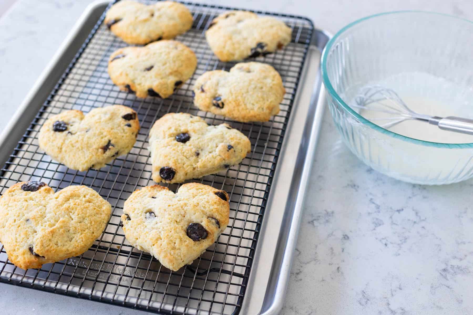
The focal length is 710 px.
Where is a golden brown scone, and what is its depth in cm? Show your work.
Position in the image: (175, 221)
Opposite edges: (123, 229), (228, 214)
Apparent size = √((228 - 123)² + (229 - 214)²) = 106 px
Real size ≈ 9.2 cm
Depth = focal length · real size / apparent size = 710 · 9.2 / 106 = 61.6 cm
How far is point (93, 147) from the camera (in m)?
0.679
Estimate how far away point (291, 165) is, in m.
0.710
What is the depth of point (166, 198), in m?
0.632
